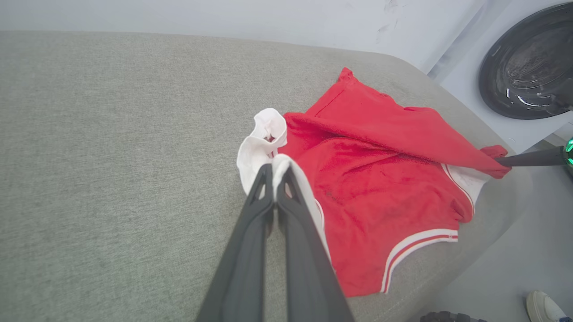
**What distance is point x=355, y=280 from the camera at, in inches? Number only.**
7.2

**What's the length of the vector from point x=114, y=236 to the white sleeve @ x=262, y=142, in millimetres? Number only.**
133

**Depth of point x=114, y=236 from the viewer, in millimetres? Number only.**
158

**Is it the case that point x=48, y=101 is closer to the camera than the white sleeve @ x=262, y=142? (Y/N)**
N

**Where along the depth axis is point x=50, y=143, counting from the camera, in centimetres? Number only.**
18.4

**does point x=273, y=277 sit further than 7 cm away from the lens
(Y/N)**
Y

